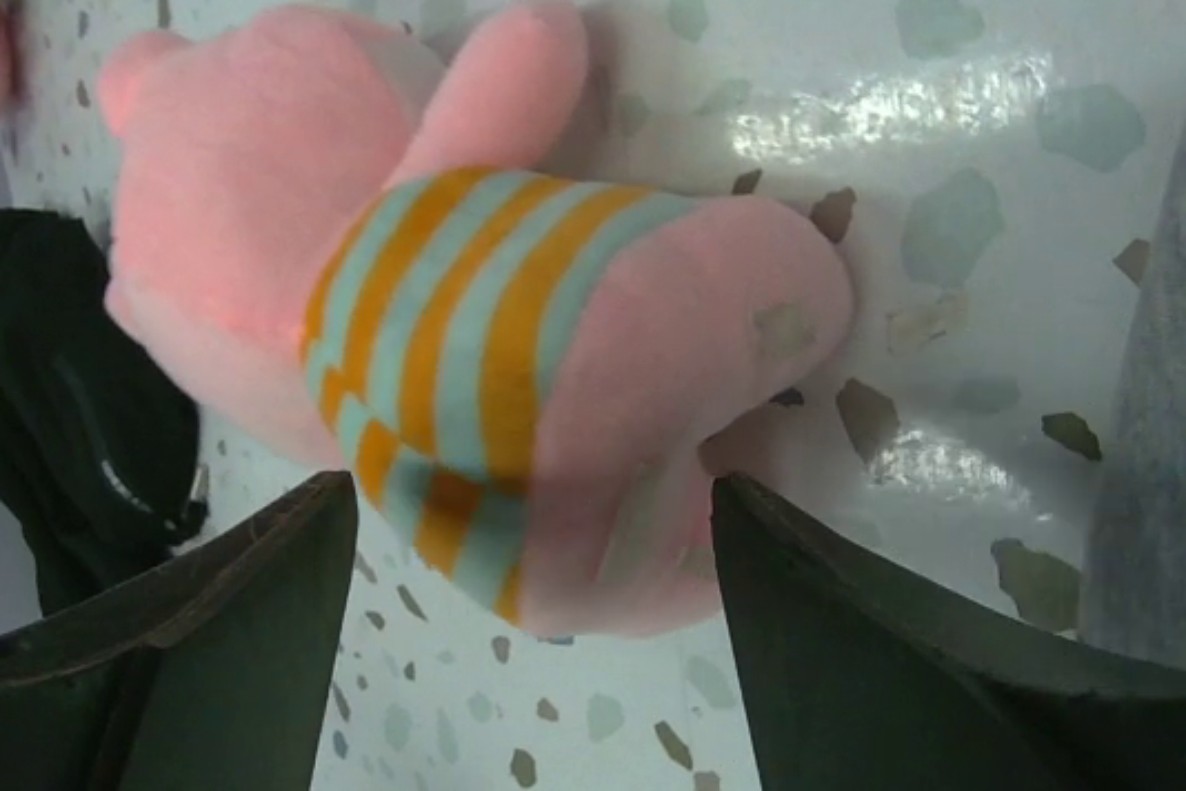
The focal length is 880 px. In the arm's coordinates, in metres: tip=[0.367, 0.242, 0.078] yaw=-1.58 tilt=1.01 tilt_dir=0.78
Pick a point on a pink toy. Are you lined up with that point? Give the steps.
Pink toy: at (516, 345)
Where the gripper would land, going straight down: (529, 487)
Offset right in the picture ≈ 0.003 m
Offset up in the picture ≈ 0.025 m
Picture right, in the arm's axes = (cos(yaw), sin(yaw)) = (cos(-1.58), sin(-1.58)) = (-0.009, -1.000)
Picture up, in the arm's axes = (-sin(yaw), cos(yaw)) = (1.000, -0.009)
Move = offset right × picture right + offset up × picture up = 0.003 × (-0.009, -1.000) + 0.025 × (1.000, -0.009) = (0.025, -0.003) m
Goal = tip + move = (0.367, 0.242) + (0.025, -0.003) = (0.392, 0.239) m
Length of the move = √(0.025² + (-0.003)²) = 0.025 m
Lined up (within 0.02 m)? 0.025 ≥ 0.02, so no
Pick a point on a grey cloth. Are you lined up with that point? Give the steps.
Grey cloth: at (1158, 541)
Where the gripper would land, going straight down: (529, 487)
Offset right in the picture ≈ 0.077 m
Offset up in the picture ≈ -0.001 m
Picture right, in the arm's axes = (cos(yaw), sin(yaw)) = (cos(-1.58), sin(-1.58)) = (-0.009, -1.000)
Picture up, in the arm's axes = (-sin(yaw), cos(yaw)) = (1.000, -0.009)
Move = offset right × picture right + offset up × picture up = 0.077 × (-0.009, -1.000) + (-0.001) × (1.000, -0.009) = (-0.002, -0.077) m
Goal = tip + move = (0.367, 0.242) + (-0.002, -0.077) = (0.365, 0.165) m
Length of the move = √((-0.002)² + (-0.077)²) = 0.077 m
Lined up (within 0.02 m)? 0.077 ≥ 0.02, so no
